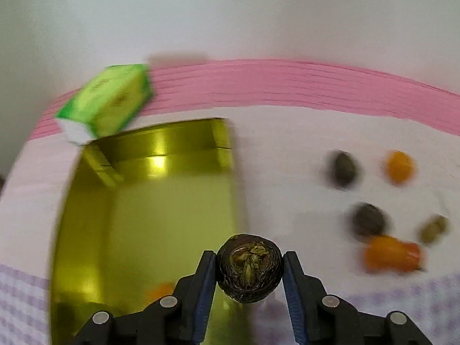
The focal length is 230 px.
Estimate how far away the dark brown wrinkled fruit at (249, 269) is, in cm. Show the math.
Physical span ~ 3.5 cm
Edges: (249, 303), (250, 234)
Apparent span = sqrt((250 - 249)**2 + (303 - 234)**2) = 69 px
Depth = focal length * physical span / apparent span = 230 * 3.5 / 69 = 11.7 cm
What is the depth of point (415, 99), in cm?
33.9
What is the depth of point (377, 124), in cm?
29.5
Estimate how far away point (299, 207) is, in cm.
22.8
